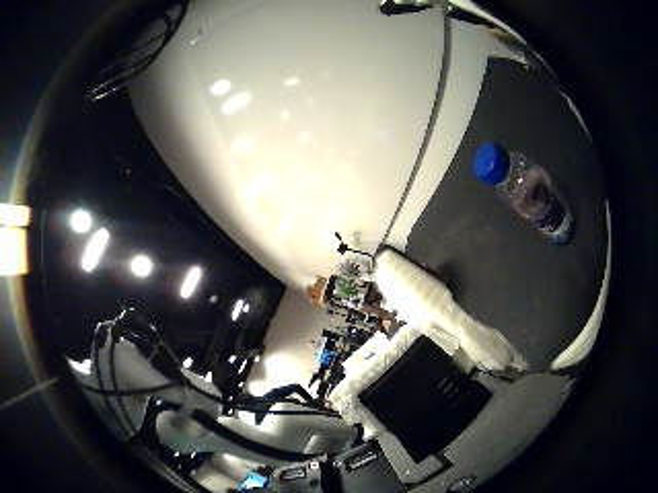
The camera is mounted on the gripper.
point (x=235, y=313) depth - 361.0 cm
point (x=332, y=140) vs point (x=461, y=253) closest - point (x=461, y=253)
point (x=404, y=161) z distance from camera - 65.9 cm
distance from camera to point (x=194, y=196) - 207.2 cm
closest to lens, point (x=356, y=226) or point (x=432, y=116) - point (x=432, y=116)
